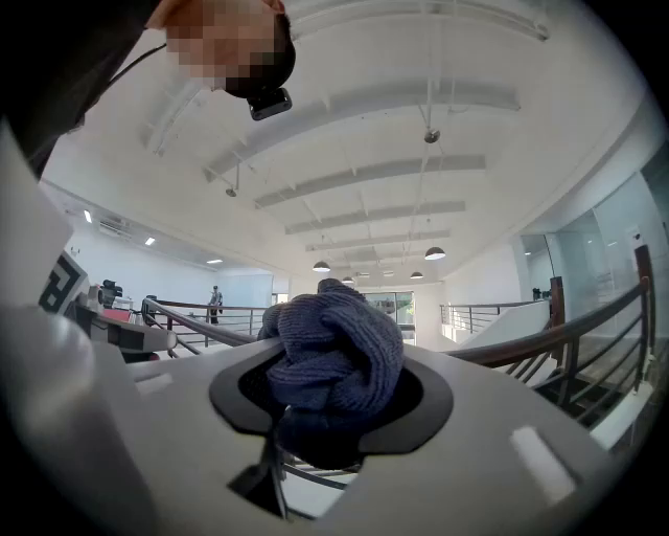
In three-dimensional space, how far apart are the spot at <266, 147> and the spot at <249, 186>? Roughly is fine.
1.5 m
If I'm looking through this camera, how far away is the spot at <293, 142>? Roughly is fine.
1.9 m
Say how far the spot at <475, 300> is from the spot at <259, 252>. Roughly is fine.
6.1 m
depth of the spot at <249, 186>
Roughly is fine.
3.1 m
